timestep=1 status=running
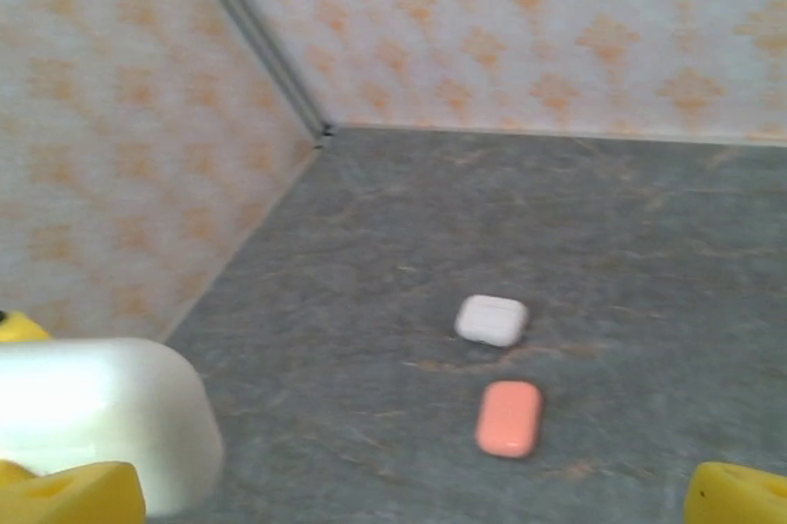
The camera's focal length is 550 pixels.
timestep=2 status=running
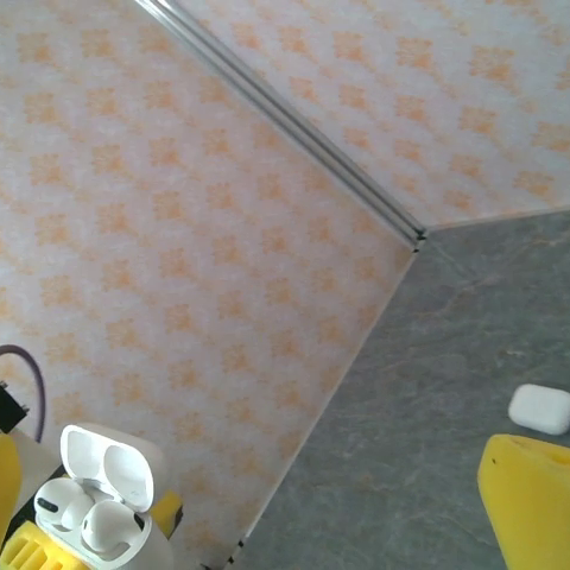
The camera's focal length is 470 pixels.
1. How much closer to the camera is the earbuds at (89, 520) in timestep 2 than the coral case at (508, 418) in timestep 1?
10.7 inches
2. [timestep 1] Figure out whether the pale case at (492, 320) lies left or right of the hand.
Right
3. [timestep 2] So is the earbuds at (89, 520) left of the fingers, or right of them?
Left
